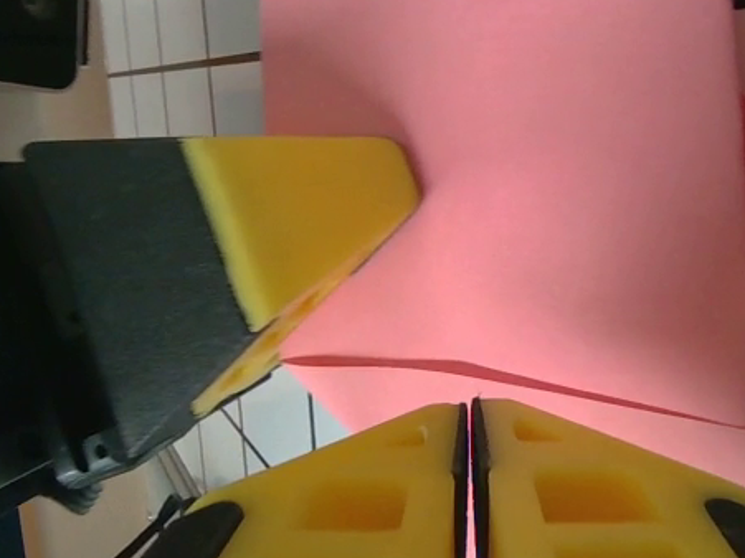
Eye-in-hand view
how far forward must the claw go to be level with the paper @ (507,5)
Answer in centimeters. 6.0
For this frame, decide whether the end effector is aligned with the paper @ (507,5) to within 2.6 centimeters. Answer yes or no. No.
